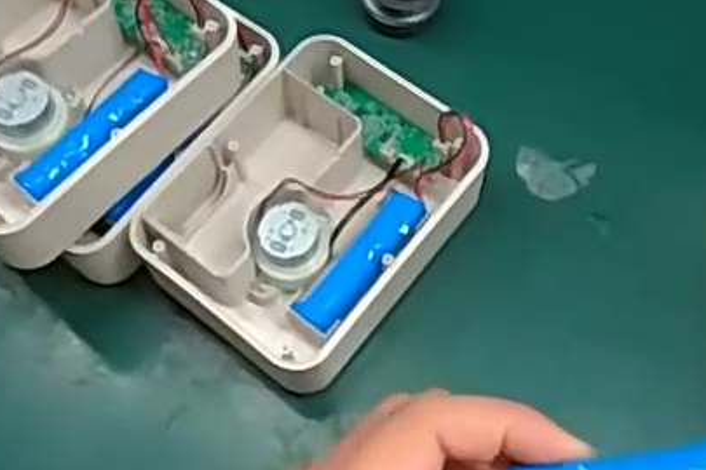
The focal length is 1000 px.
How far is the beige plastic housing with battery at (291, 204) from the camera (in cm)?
42.2
